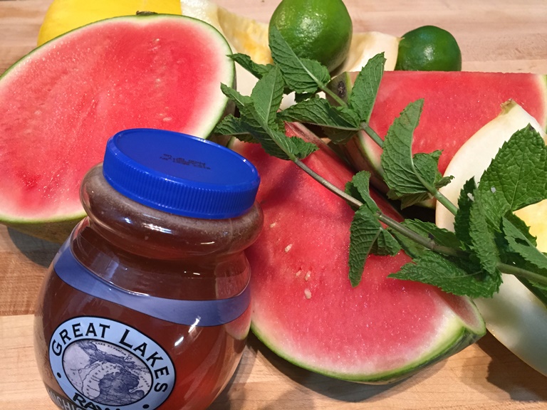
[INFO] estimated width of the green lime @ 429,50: 1.8 inches
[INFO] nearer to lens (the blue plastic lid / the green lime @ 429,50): the blue plastic lid
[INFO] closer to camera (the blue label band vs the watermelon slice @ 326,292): the blue label band
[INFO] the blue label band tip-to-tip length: 3.5 inches
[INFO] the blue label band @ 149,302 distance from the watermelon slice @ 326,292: 4.2 inches
